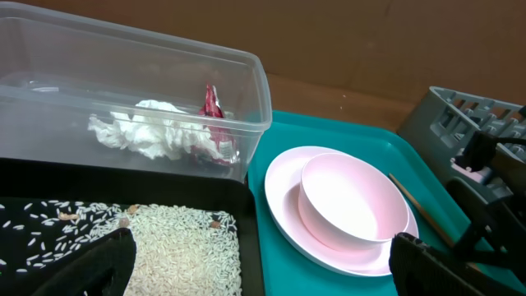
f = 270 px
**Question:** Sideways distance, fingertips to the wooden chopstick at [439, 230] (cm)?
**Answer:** 22.8 centimeters right

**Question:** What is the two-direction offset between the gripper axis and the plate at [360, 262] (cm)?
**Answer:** 10.0 centimeters right and 15.3 centimeters down

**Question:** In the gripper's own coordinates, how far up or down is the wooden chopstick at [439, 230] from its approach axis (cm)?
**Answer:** 17.4 centimeters down

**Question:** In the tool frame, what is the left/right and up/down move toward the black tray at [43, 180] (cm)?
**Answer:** 19.6 centimeters left and 5.7 centimeters down

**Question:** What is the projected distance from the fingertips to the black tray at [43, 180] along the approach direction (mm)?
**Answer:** 127 millimeters

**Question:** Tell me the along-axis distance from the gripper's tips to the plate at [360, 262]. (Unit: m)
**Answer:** 0.123 meters

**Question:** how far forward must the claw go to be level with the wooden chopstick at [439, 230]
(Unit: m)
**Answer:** 0.192 meters

